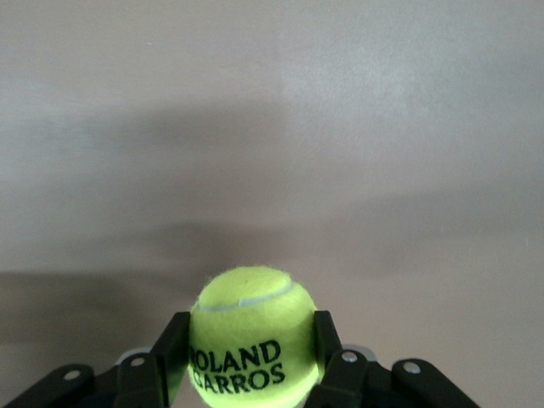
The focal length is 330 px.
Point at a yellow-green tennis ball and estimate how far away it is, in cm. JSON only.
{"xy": [252, 352], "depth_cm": 12.9}
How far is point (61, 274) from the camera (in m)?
0.282
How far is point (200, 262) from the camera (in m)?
0.277
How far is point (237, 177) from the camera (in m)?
0.256
